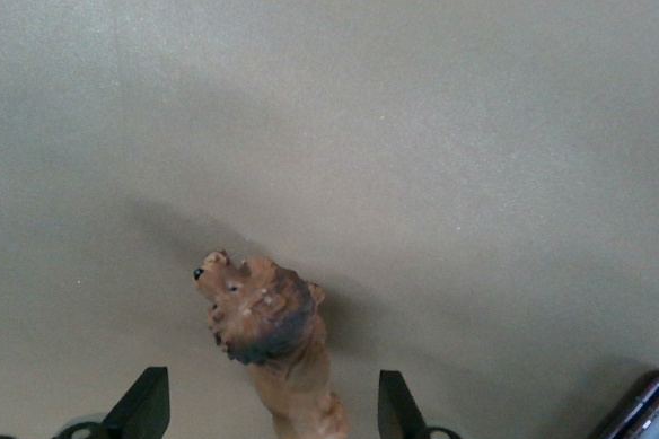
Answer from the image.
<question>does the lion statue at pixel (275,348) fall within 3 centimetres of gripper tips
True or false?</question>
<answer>false</answer>
